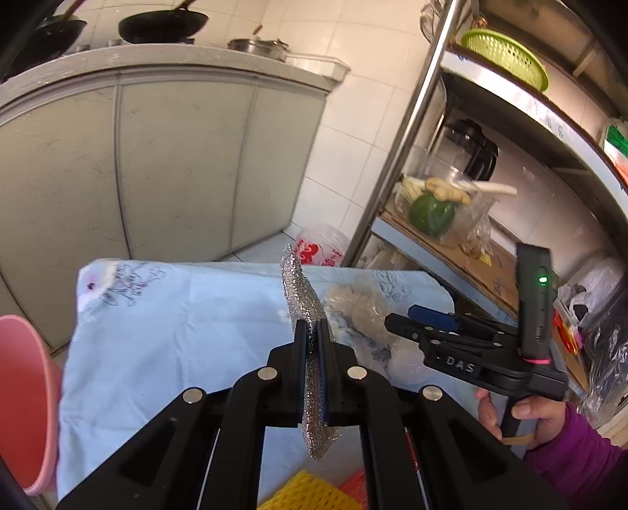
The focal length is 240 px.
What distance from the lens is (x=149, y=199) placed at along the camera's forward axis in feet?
1.66

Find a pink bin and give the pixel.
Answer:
(24,396)

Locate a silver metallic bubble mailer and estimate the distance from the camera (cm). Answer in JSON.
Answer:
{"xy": [302, 294], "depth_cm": 13.7}

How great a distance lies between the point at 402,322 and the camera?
0.662 ft

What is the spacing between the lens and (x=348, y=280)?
32.5 centimetres

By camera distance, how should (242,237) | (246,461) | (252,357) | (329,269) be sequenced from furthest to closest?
(242,237), (329,269), (252,357), (246,461)

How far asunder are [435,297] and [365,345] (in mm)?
156

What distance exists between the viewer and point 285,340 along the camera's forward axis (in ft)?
0.81

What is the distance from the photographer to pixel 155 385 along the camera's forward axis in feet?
0.54

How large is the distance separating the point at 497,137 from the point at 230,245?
104.5 cm

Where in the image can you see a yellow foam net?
(306, 494)

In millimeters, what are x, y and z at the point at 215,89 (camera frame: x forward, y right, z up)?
(455, -243, 449)

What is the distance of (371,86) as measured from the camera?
2.251 ft

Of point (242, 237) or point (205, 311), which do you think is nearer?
point (205, 311)

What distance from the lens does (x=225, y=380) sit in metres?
0.20

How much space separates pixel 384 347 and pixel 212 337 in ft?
0.65

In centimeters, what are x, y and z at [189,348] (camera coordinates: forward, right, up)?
(20.4, -11.9, -7.9)

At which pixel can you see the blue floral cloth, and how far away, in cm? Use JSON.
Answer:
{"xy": [177, 322], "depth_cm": 21.8}

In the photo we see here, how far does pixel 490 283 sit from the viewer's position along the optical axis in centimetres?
40.5

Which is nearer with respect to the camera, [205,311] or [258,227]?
[205,311]

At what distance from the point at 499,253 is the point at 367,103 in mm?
687
